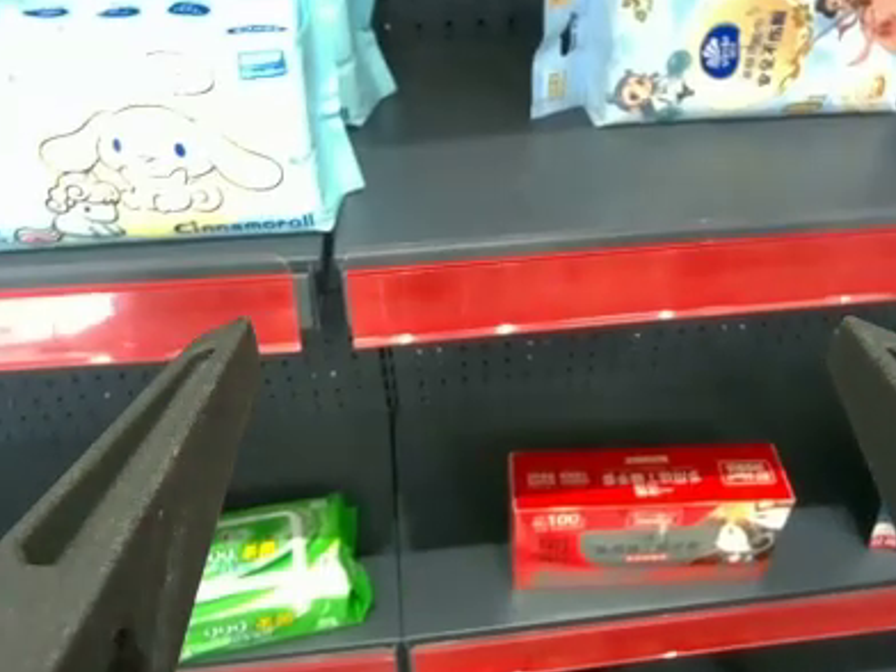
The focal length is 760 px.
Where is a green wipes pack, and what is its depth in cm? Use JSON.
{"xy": [282, 588], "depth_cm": 65.3}
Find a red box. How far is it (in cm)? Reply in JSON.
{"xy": [654, 513], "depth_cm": 63.8}
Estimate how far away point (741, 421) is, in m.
0.871
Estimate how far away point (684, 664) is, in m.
1.038
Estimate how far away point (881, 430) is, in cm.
11.6
